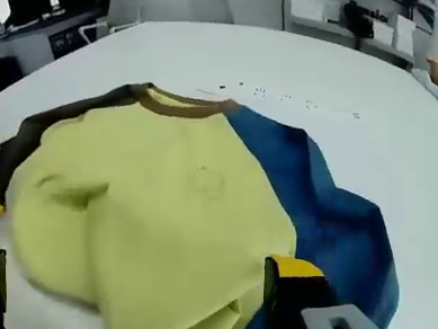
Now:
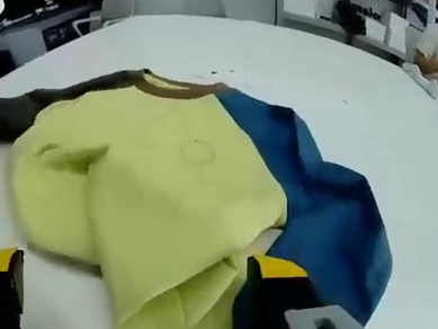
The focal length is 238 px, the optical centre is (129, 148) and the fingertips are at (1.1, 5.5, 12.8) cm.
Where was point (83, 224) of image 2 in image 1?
[85, 264]
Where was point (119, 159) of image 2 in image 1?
[124, 189]
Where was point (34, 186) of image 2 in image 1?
[35, 220]
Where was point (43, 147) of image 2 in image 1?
[44, 177]
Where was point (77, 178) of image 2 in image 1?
[77, 214]
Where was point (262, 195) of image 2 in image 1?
[271, 230]
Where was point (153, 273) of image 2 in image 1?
[156, 320]
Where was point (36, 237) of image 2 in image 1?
[37, 275]
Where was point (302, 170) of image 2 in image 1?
[314, 200]
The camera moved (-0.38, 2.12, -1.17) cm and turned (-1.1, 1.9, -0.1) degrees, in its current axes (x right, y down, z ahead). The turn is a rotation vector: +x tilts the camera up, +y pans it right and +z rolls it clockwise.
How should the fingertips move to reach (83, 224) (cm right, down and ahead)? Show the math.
Same point in image 1: (85, 264)
Lens distortion: too large to triangulate
Depth by eye: about 14.2 cm
Right of the camera: about -2.9 cm
Down from the camera: about 4.8 cm
Offset = (right, down, depth) - fingertips = (-2.9, 4.8, 14.2) - (1.1, 5.5, 12.8) = (-4.0, -0.7, 1.4) cm
Would closing now pinch that exact spot? maybe
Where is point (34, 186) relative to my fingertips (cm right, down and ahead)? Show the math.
Same point in image 1: (35, 220)
Lens distortion: too large to triangulate
Depth by eye: about 16.0 cm
Right of the camera: about -6.9 cm
Down from the camera: about 2.8 cm
Offset = (right, down, depth) - fingertips = (-6.9, 2.8, 16.0) - (1.1, 5.5, 12.8) = (-8.0, -2.7, 3.2) cm
Would closing now pinch that exact spot? no
